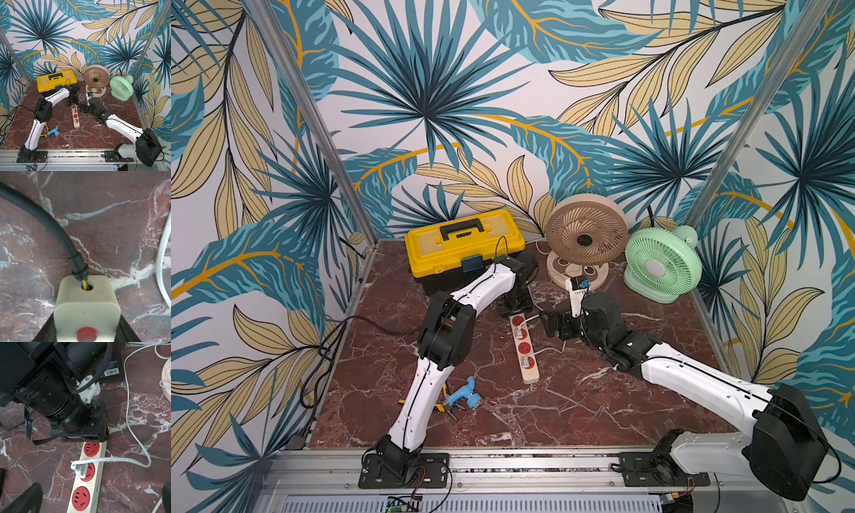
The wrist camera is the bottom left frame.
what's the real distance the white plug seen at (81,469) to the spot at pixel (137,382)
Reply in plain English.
The direct distance between the white plug seen at (81,469) and the spot at pixel (137,382) works out to 26.3 centimeters.
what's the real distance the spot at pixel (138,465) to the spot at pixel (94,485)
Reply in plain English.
The direct distance between the spot at pixel (138,465) and the spot at pixel (94,485) works out to 9.7 centimeters.
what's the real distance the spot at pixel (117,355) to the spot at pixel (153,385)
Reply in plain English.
The direct distance between the spot at pixel (117,355) and the spot at pixel (153,385) works out to 12.6 centimeters.
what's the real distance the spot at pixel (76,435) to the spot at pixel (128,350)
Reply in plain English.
The direct distance between the spot at pixel (76,435) and the spot at pixel (128,350) works out to 36.8 centimeters.
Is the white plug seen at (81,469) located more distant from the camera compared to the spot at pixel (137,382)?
no
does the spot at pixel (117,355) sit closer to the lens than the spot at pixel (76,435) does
no
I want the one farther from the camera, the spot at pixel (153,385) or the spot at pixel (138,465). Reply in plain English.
In terms of distance to the camera, between the spot at pixel (153,385) and the spot at pixel (138,465) the larger belongs to the spot at pixel (153,385).
